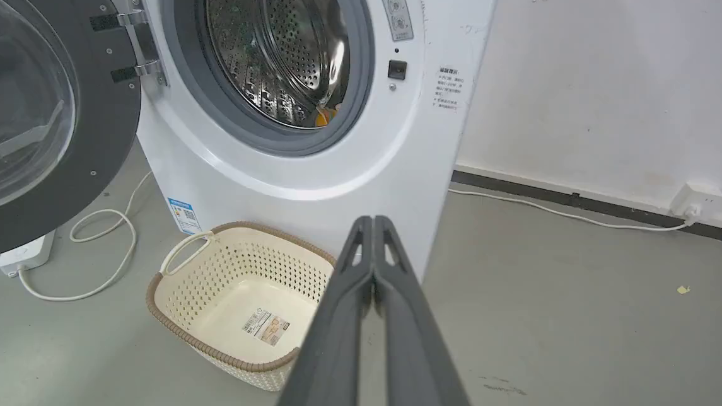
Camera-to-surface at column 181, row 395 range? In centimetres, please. 52.0 centimetres
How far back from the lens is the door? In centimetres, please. 36.0 centimetres
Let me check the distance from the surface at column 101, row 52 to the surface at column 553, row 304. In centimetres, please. 96.9 centimetres
